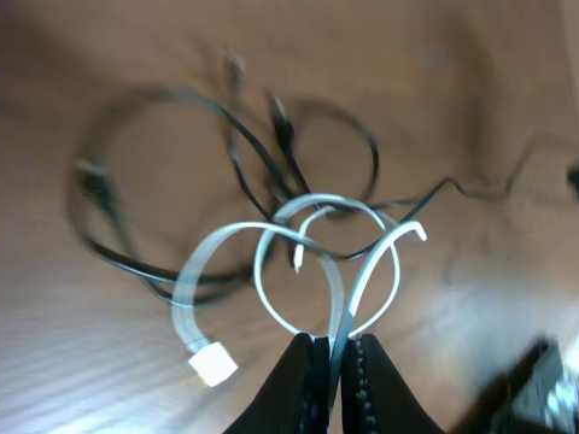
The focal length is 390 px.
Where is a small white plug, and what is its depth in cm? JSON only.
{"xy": [210, 362], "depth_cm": 26.2}
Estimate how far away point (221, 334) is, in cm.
26.9
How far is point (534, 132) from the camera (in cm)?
65.3
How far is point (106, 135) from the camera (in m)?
0.231
